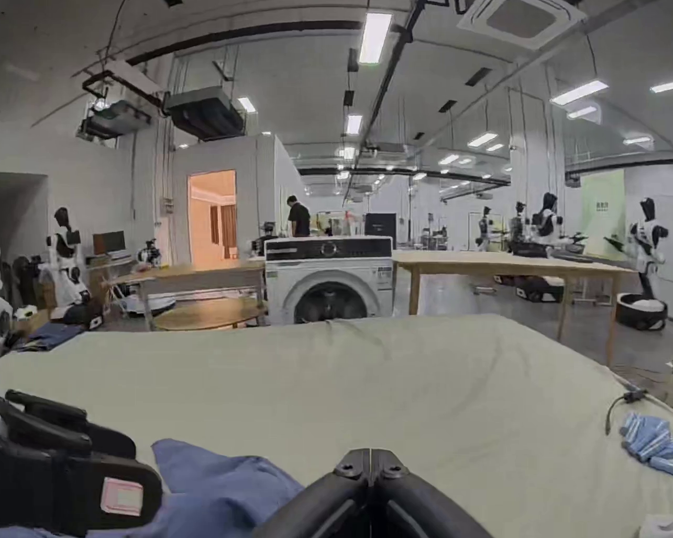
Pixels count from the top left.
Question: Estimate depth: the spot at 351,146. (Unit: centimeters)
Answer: 853.3

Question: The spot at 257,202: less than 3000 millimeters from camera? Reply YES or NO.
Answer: NO

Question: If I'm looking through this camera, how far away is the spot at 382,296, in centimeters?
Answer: 138.9

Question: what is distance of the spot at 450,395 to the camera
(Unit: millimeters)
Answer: 472

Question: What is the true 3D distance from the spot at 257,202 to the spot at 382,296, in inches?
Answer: 213.3

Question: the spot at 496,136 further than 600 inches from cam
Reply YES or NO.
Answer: NO

